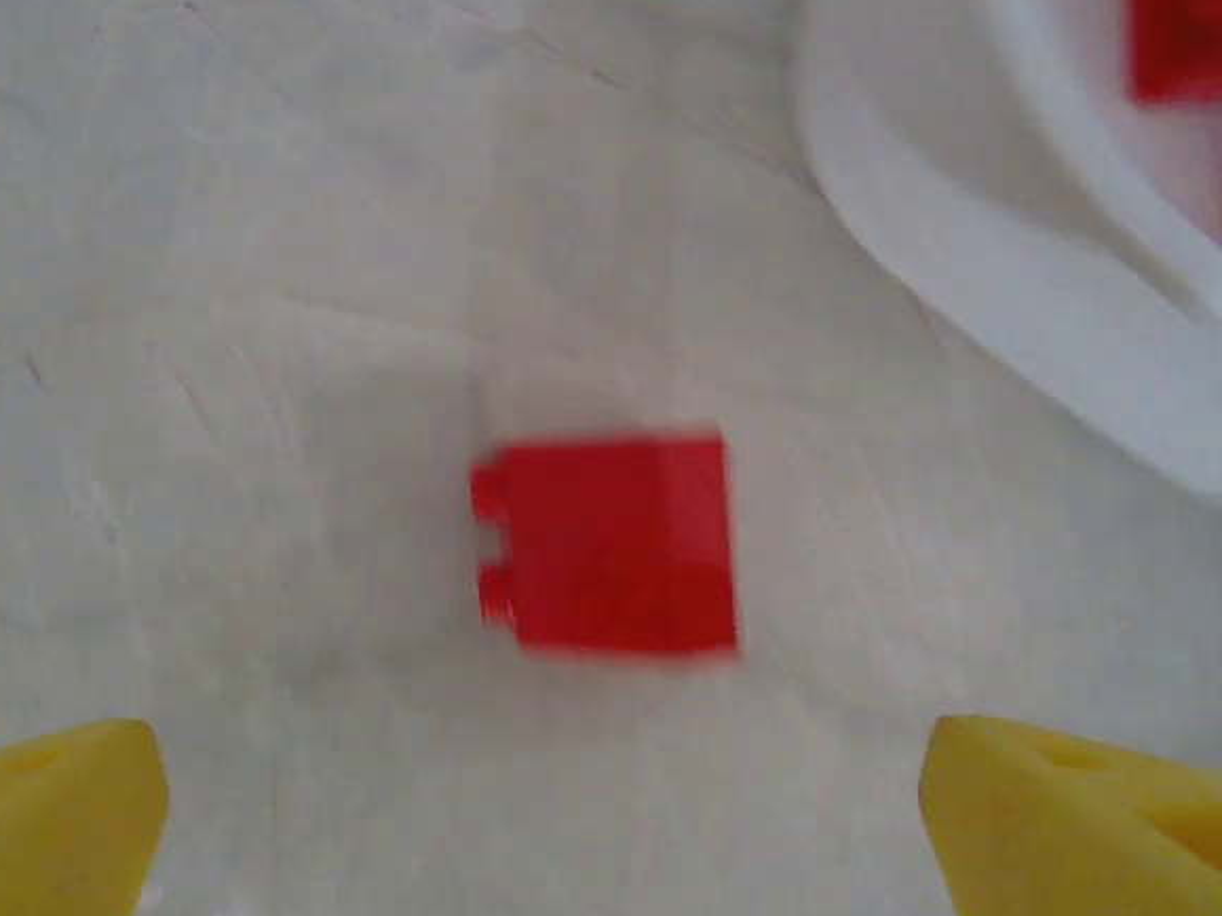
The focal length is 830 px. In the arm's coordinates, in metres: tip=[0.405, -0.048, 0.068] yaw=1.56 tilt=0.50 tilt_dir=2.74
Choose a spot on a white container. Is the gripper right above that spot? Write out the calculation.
White container: pixel (969, 258)
Spot straight below the gripper: (481, 660)
Gap right in the image ≈ 0.086 m
Gap up in the image ≈ 0.069 m
Image right, in the arm's axes = (cos(yaw), sin(yaw)) = (cos(1.56), sin(1.56)) = (0.011, 1.000)
Image up, in the arm's axes = (-sin(yaw), cos(yaw)) = (-1.000, 0.011)
Move = gap right * image right + gap up * image up = 0.086 * (0.011, 1.000) + 0.069 * (-1.000, 0.011) = (-0.068, 0.087) m
Goal = tip + move = (0.405, -0.048) + (-0.068, 0.087) = (0.337, 0.039) m
Length of the move = sqrt((-0.068)^2 + 0.087^2) = 0.110 m
Lined up (within 0.02 m)? 0.110 >= 0.02, so no
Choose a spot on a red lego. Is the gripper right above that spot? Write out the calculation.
Red lego: pixel (611, 543)
Spot straight below the gripper: (481, 660)
Gap right in the image ≈ 0.014 m
Gap up in the image ≈ 0.022 m
Image right, in the arm's axes = (cos(yaw), sin(yaw)) = (cos(1.56), sin(1.56)) = (0.011, 1.000)
Image up, in the arm's axes = (-sin(yaw), cos(yaw)) = (-1.000, 0.011)
Move = gap right * image right + gap up * image up = 0.014 * (0.011, 1.000) + 0.022 * (-1.000, 0.011) = (-0.022, 0.014) m
Goal = tip + move = (0.405, -0.048) + (-0.022, 0.014) = (0.383, -0.034) m
Length of the move = sqrt((-0.022)^2 + 0.014^2) = 0.026 m
Lined up (within 0.02 m)? 0.026 >= 0.02, so no
